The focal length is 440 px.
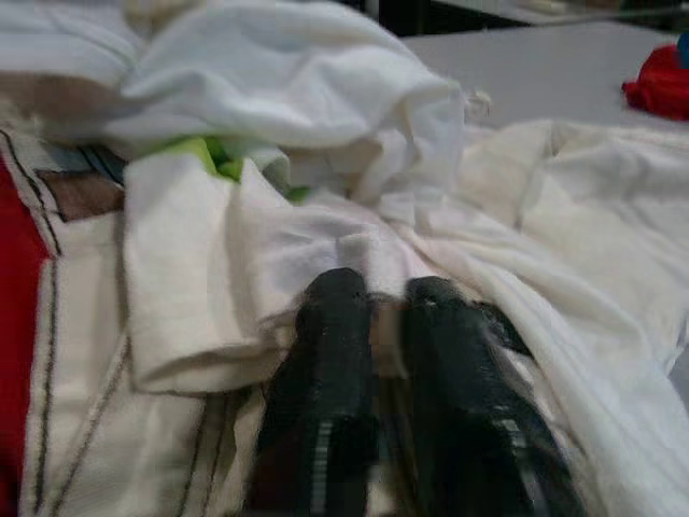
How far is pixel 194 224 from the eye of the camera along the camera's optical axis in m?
0.13

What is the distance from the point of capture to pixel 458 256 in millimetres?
167

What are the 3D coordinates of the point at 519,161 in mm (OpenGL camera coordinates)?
(108, 63, -278)

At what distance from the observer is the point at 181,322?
106 mm

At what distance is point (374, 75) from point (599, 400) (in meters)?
0.14

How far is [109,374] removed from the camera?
0.316 feet

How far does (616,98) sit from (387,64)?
1.498 feet

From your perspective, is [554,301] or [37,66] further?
[554,301]

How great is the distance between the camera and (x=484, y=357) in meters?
0.07

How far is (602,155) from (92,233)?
0.30 metres

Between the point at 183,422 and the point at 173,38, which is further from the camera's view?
the point at 173,38

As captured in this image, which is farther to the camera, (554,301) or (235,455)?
(554,301)

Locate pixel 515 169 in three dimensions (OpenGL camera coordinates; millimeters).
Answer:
(103, 56, -272)

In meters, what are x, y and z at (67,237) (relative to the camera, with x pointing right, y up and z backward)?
(-0.085, 0.007, -0.131)

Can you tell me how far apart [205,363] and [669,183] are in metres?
0.32

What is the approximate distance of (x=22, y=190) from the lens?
0.14m

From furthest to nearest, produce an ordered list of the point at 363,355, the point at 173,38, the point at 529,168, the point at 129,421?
the point at 529,168
the point at 173,38
the point at 129,421
the point at 363,355

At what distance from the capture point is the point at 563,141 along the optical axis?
31.5 cm

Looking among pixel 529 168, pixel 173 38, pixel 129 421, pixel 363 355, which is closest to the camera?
pixel 363 355

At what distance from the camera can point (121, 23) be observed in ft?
0.44

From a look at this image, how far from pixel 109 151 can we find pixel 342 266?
0.12 meters

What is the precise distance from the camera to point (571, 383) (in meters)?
0.11

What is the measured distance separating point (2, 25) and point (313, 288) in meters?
0.10
